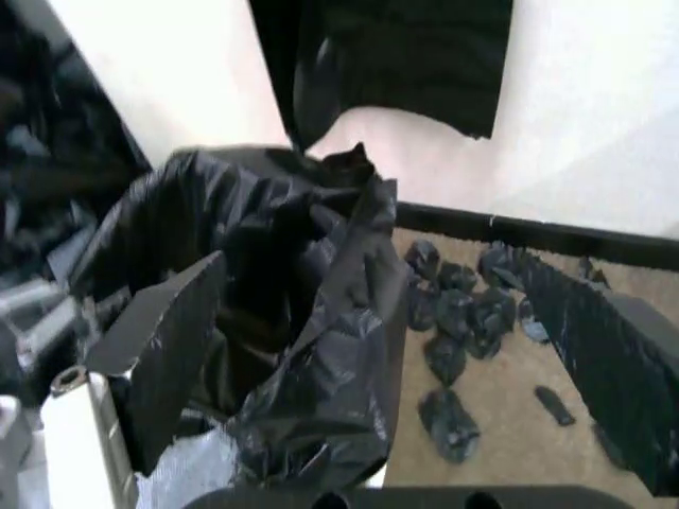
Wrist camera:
Q1. Length of the straight line joining the surface at (184,47) and the surface at (425,261)? Roughly is fine.
A1. 20 inches

Q2. Is the surface at (452,457) in front of the surface at (430,277), as seen from the camera?
A2. yep

Q3. Guess how far the surface at (184,47) is from the lens. Roughly is fine.
A3. 23 inches

Q4. Range to the surface at (425,261)? Roughly is fine.
A4. 25 inches

Q5. The surface at (71,232) vs the surface at (605,174): how much deeper into the scene is the first? Roughly is fine.
A5. 10 inches

Q6. Depth reading at the surface at (537,172)? Roughly is fine.
A6. 21 inches

